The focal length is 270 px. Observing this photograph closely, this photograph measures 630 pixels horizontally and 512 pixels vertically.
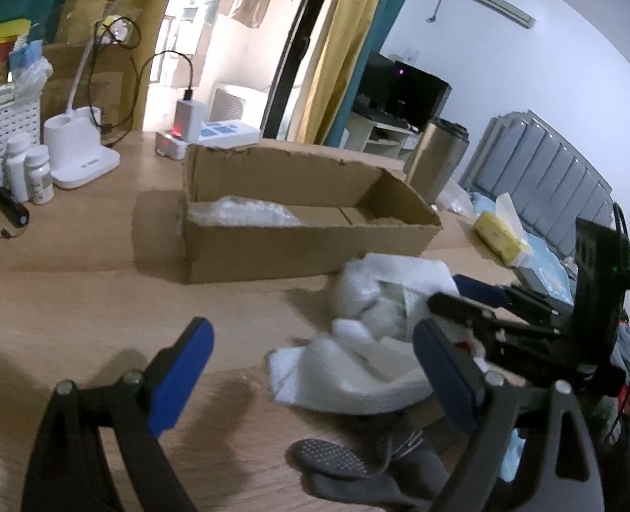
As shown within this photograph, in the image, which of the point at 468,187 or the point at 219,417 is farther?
the point at 468,187

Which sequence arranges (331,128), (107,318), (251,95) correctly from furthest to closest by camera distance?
(251,95), (331,128), (107,318)

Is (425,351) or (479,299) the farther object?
(479,299)

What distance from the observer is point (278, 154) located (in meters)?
0.275

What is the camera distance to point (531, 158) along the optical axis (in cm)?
152.7

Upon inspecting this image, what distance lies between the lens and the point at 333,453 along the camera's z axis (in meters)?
0.129

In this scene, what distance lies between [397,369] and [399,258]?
111mm

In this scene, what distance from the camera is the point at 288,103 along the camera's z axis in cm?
120.6

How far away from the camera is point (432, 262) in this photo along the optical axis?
0.769 feet

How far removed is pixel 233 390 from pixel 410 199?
0.947 feet

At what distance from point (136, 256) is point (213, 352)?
11.1cm

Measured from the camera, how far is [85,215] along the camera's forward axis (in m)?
0.201

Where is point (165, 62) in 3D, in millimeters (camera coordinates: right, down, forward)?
(-1242, -1602, 1571)

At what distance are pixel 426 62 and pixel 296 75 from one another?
127.3cm

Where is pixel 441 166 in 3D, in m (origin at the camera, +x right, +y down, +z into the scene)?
(0.227, -0.159, 0.430)

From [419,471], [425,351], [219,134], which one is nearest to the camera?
[425,351]

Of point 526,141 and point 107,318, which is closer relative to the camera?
point 107,318

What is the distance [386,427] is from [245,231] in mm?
155

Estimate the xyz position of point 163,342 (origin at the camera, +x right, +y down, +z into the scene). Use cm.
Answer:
(-10.1, 5.9, 15.6)

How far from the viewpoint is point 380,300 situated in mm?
201

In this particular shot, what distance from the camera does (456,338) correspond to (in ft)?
0.573

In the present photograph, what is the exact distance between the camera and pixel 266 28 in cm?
116.3

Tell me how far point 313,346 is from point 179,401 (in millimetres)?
114
